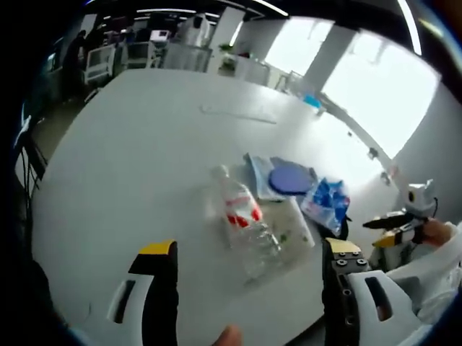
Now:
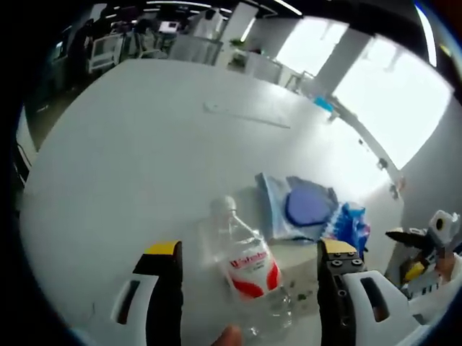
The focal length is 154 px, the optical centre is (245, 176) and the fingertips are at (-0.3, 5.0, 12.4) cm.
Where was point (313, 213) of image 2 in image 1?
[294, 185]
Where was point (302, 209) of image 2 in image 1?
[283, 181]
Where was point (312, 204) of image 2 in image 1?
[293, 178]
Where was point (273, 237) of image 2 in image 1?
[259, 198]
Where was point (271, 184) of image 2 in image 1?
[256, 162]
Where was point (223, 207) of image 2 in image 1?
[220, 172]
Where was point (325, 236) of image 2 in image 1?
[306, 202]
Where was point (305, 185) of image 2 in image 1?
[287, 164]
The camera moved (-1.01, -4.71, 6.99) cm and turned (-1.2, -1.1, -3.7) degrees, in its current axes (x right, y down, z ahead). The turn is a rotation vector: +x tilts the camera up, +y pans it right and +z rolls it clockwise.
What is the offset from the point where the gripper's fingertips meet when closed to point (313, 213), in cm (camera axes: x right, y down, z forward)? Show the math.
Same point in image 1: (294, 185)
Lens distortion: too large to triangulate
Depth by eye ≈ 25.6 cm
Right of the camera ≈ 12.5 cm
Down from the camera ≈ 6.7 cm
Offset = (right, down, depth) - fingertips = (12.5, 6.7, 25.6) - (-0.3, 5.0, 12.4) = (12.8, 1.7, 13.2) cm
Between the fingers? no
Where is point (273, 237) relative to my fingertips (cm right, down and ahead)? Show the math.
Same point in image 1: (259, 198)
Lens distortion: too large to triangulate
Depth by eye ≈ 18.9 cm
Right of the camera ≈ 3.7 cm
Down from the camera ≈ 8.0 cm
Offset = (right, down, depth) - fingertips = (3.7, 8.0, 18.9) - (-0.3, 5.0, 12.4) = (4.0, 3.0, 6.5) cm
Between the fingers? no
